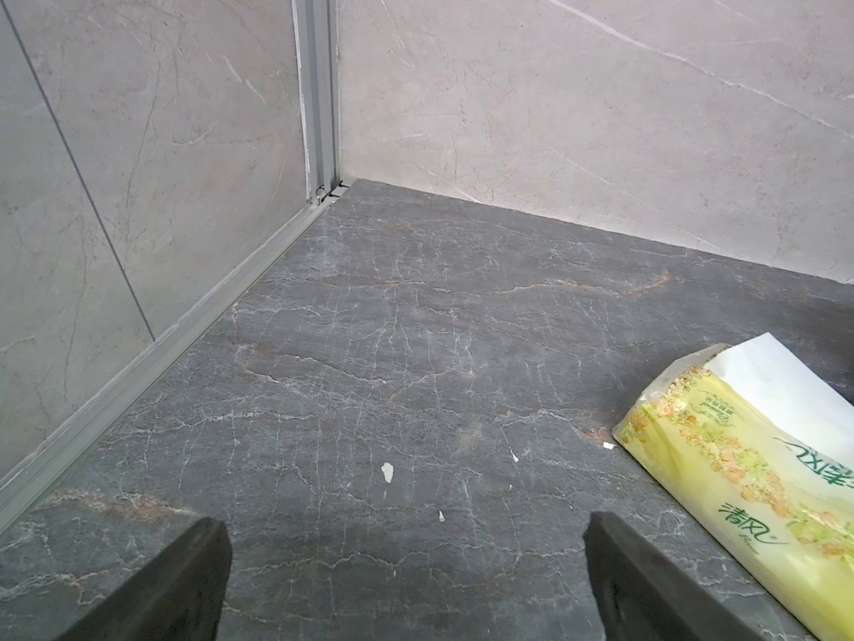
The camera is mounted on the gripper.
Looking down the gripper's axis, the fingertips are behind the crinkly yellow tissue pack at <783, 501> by 50 mm.
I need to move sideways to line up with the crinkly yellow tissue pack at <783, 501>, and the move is 159 mm to the right.
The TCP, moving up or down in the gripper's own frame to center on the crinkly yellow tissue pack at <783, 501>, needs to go 47 mm down.
